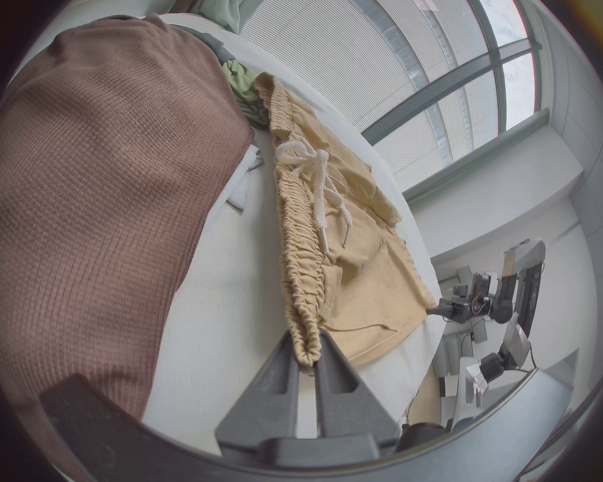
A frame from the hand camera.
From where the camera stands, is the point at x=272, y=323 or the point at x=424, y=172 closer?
the point at x=272, y=323

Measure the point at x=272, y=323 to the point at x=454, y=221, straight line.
around 224.8 cm

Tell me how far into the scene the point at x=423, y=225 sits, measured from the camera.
around 173.2 cm

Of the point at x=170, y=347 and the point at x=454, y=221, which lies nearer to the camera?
the point at x=170, y=347

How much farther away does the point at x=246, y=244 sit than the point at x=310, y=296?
around 4.2 cm

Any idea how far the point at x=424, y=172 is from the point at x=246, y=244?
around 222.4 cm

